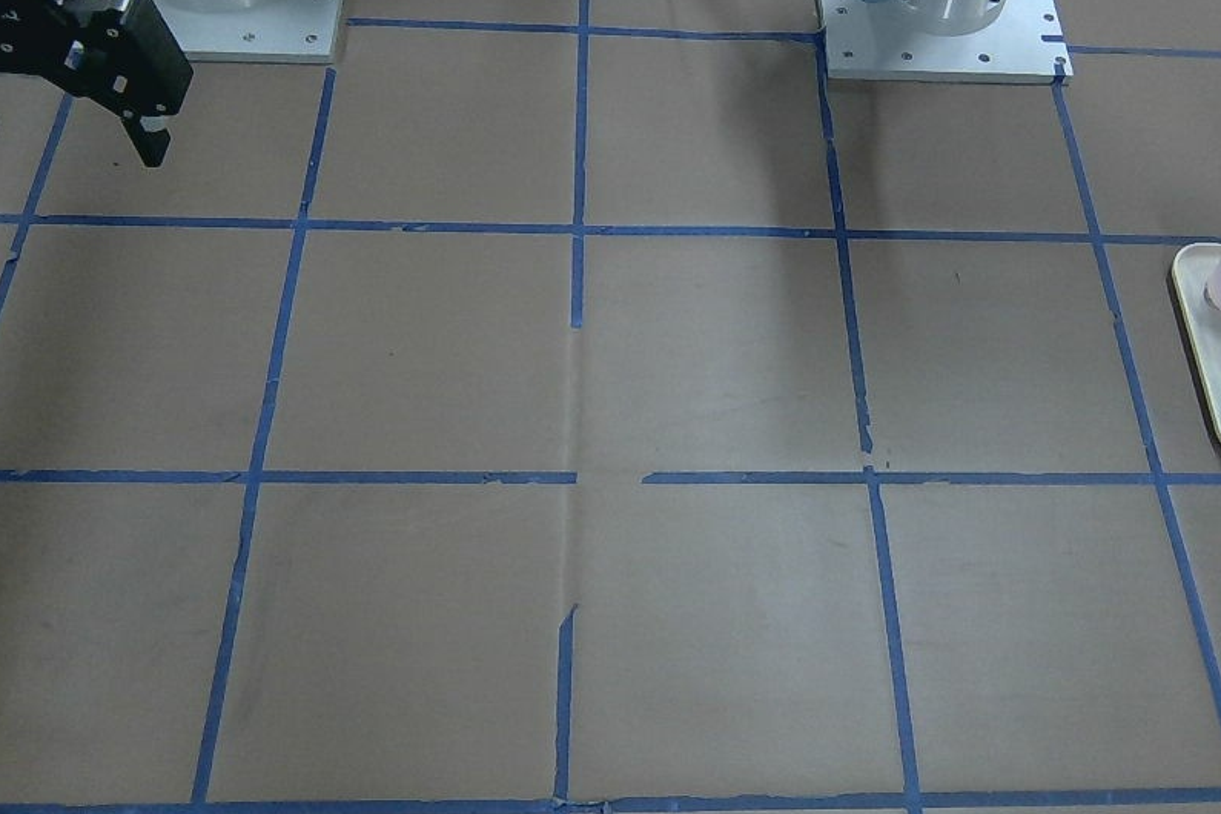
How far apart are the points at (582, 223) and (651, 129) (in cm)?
12.9
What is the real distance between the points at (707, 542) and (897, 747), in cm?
19.9
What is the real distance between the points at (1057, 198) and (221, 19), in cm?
83.3
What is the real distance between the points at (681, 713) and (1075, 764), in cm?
28.4
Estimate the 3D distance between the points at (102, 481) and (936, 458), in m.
0.66
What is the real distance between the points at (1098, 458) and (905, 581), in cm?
20.1
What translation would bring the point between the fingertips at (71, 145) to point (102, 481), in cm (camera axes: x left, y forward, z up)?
12.7, 27.4, -21.8
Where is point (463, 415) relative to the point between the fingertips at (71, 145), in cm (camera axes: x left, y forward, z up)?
-14.8, 31.1, -17.0
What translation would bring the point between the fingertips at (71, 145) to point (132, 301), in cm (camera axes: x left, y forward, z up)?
14.0, 35.0, -7.6
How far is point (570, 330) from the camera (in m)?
0.92
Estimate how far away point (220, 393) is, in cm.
87.2
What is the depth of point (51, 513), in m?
0.82
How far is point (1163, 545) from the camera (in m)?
0.85
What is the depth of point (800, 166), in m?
1.02
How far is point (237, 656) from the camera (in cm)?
77.0
